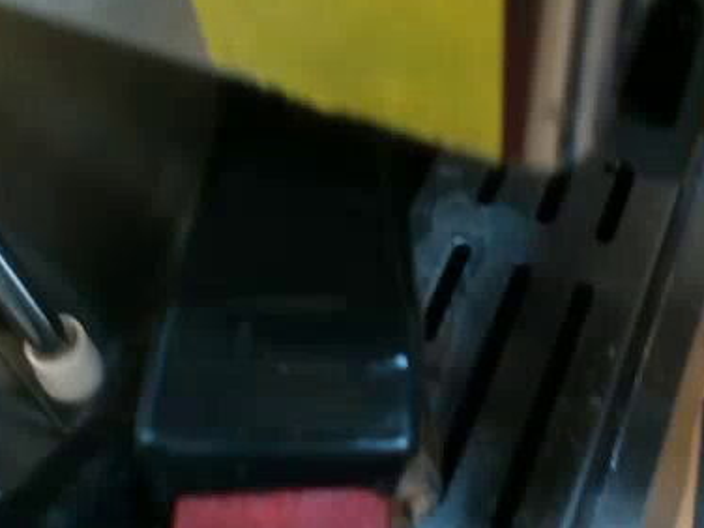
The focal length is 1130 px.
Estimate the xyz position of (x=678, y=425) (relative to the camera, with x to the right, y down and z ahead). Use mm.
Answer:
(77, 38, 267)

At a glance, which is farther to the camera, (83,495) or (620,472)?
(620,472)

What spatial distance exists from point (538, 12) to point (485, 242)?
0.208 meters

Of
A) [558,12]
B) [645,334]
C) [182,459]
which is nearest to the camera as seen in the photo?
[558,12]

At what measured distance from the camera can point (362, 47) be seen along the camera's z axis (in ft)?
0.283

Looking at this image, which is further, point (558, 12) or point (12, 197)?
point (12, 197)

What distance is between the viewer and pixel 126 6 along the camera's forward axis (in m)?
0.096

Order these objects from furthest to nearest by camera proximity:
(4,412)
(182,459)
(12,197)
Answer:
(4,412) > (12,197) > (182,459)

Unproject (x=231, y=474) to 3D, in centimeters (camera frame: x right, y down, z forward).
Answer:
(-1.0, 1.8, 9.8)

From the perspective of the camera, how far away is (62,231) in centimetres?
23.6

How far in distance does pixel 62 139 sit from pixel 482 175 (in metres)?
0.114

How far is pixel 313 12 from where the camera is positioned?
0.280 feet

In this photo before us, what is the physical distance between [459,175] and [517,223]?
0.021 metres

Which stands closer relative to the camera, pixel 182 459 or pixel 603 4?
pixel 603 4

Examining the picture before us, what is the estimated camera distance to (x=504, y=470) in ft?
0.825

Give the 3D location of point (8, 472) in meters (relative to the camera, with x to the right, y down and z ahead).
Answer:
(-0.073, 0.044, 0.247)

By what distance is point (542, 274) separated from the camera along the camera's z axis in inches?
10.94

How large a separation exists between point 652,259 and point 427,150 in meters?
0.066

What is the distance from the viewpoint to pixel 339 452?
0.320 ft

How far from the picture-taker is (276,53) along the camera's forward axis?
0.091 m

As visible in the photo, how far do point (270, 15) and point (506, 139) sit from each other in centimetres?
2.1

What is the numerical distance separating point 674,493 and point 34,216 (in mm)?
162

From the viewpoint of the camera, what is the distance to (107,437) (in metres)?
0.111
